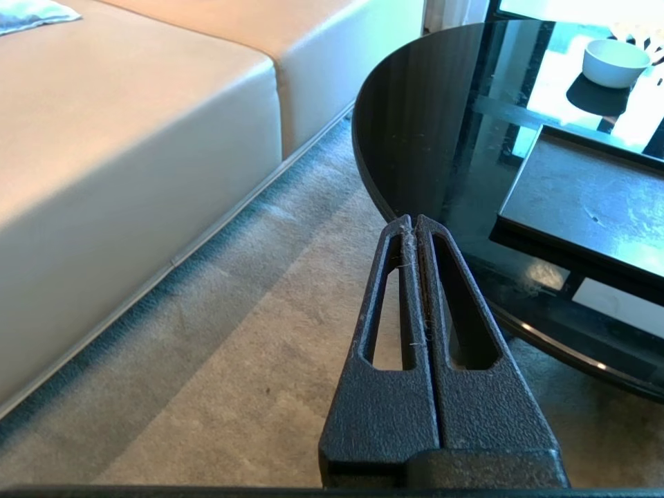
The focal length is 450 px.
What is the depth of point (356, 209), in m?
1.244
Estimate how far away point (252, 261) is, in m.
1.102
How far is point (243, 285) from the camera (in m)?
1.048
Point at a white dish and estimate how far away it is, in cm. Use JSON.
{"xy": [615, 61], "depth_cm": 88.3}
